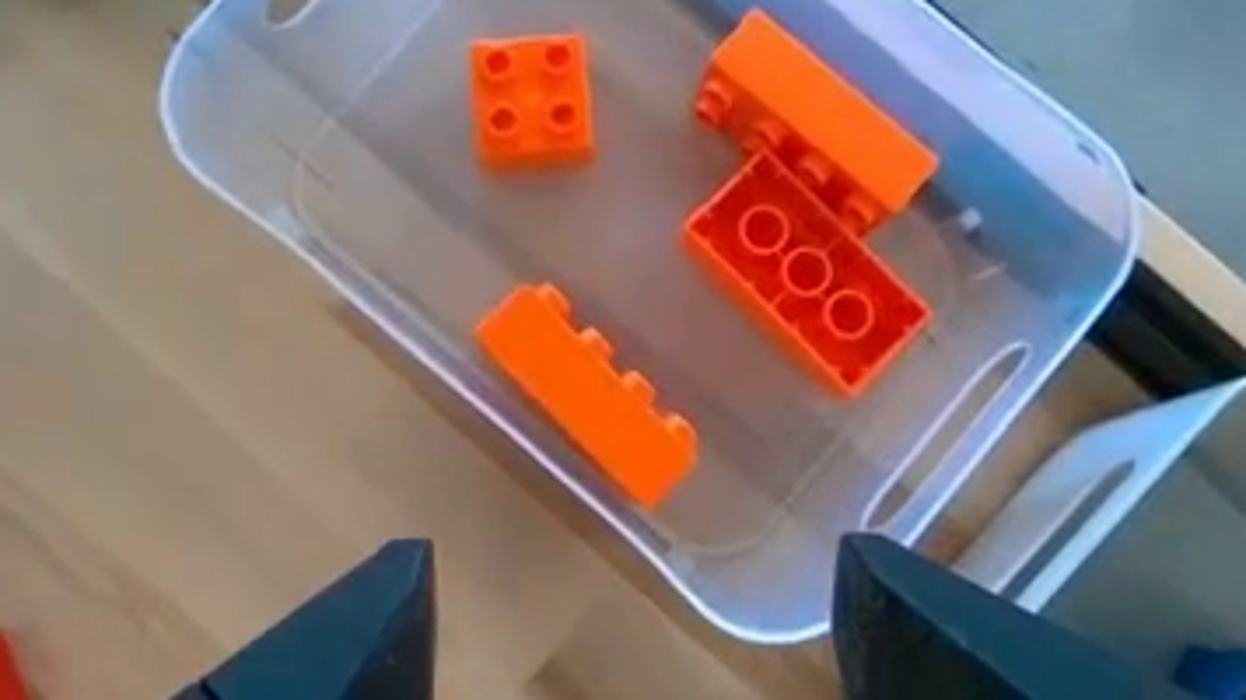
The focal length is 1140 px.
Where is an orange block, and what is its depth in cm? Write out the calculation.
Pixel: (600, 400)
Endpoints: (503, 301), (681, 480)
Size in pixels = √((681 - 503)² + (480 - 301)²) = 252 px
True size ≈ 6.5 cm
Distance = focal length × true size / size in pixels = 1140 × 6.5 / 252 = 29.4 cm
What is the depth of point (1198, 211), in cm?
122.2
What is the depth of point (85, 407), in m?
0.330
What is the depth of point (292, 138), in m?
0.338
